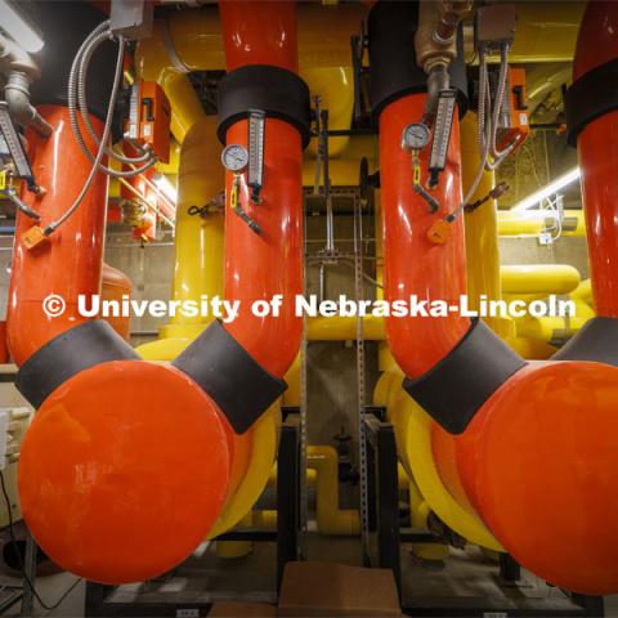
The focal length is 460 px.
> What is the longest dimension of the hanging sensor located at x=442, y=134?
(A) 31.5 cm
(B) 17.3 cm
(A)
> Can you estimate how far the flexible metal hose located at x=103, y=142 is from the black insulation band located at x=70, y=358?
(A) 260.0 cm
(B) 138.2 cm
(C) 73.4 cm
(C)
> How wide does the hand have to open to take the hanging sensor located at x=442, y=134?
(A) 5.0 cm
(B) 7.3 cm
(A)
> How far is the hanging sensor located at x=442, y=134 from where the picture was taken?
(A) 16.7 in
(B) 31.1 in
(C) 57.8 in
(C)
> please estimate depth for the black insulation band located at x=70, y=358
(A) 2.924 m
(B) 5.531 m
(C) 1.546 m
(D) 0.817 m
(C)
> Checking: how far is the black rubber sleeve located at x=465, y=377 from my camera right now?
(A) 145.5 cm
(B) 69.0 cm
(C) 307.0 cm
(A)
